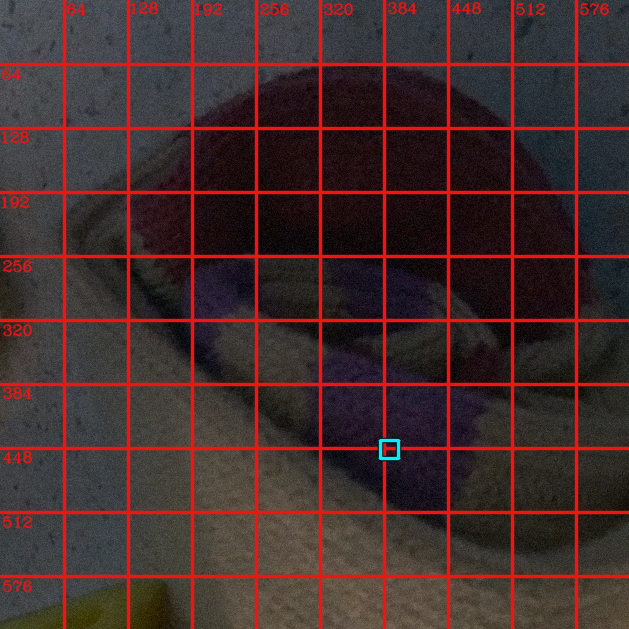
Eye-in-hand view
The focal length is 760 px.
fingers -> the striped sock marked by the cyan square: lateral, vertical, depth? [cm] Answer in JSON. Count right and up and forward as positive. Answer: {"right_cm": -0.1, "up_cm": 3.5, "forward_cm": -1.4}
